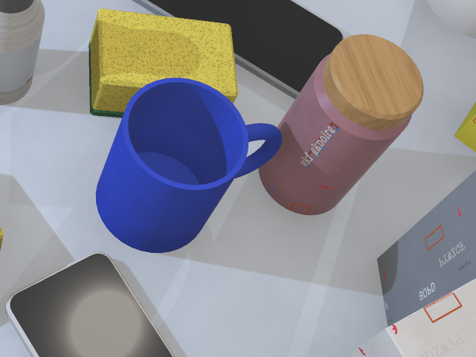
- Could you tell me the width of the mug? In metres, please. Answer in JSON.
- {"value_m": 0.069}
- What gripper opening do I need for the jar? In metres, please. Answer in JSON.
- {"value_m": 0.061}
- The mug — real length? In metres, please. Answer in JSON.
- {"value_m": 0.109}
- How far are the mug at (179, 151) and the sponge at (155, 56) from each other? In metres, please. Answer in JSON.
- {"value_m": 0.062}
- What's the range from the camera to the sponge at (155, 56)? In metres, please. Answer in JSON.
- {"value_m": 0.562}
